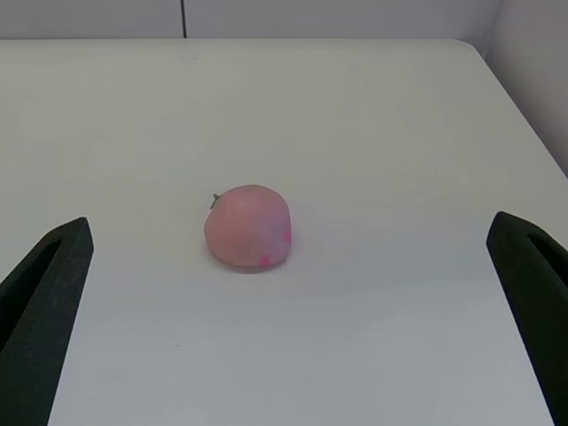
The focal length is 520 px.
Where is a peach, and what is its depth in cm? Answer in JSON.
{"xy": [249, 219], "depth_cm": 33.9}
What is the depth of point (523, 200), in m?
0.419
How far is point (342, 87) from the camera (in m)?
0.566
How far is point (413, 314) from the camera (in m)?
0.338
